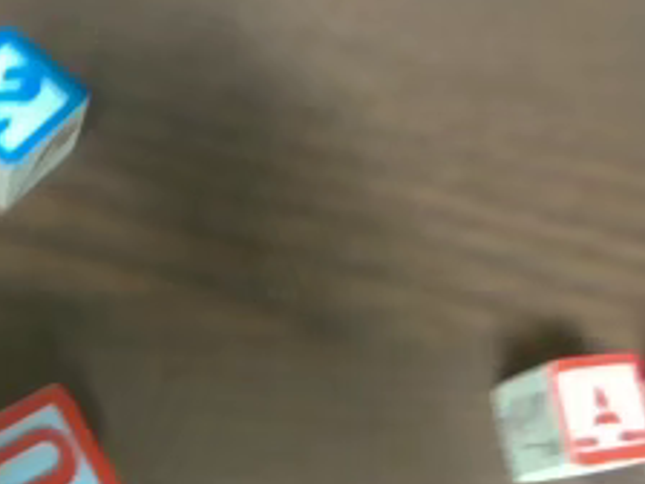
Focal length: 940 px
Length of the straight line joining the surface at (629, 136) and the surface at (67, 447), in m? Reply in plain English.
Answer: The distance separating the surface at (629, 136) and the surface at (67, 447) is roughly 0.234m.
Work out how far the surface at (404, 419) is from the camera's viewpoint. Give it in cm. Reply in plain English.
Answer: The surface at (404, 419) lies at roughly 27.4cm from the camera.
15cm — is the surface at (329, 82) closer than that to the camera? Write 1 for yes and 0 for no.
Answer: 0
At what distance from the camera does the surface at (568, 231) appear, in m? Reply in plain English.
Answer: From where the picture was taken, the surface at (568, 231) is about 0.321m away.
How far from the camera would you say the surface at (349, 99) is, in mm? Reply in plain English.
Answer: The estimated depth of the surface at (349, 99) from the camera is 308mm.
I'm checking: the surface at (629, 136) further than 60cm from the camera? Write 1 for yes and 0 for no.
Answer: 0
